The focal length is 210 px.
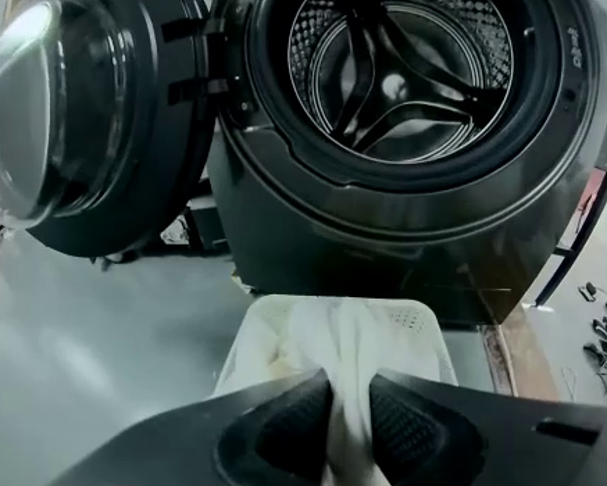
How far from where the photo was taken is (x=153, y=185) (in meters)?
0.25

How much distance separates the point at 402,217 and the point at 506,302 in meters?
0.28

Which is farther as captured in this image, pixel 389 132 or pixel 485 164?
pixel 389 132

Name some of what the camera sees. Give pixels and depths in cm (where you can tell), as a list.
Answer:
- basket (427,315): 21.5 cm
- drum (399,54)

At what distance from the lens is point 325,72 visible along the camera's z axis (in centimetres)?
53.5

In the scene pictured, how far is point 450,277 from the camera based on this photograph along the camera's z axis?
0.29 m

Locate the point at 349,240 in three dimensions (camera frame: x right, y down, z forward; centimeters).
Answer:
(6.9, -0.4, 31.1)

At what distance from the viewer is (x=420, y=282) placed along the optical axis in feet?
1.03

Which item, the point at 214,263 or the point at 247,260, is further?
the point at 214,263

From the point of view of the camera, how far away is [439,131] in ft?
1.67

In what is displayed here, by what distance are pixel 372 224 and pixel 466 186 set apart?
13.7cm

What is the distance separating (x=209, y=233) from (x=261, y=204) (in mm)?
282

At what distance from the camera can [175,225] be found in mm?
575

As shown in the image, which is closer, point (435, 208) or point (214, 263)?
point (435, 208)

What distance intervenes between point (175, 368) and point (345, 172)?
0.47 meters

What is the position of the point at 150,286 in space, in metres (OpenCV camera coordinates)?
(-0.452, 0.118, 0.556)

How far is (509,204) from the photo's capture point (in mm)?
199

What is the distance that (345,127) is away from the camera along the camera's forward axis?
1.967ft
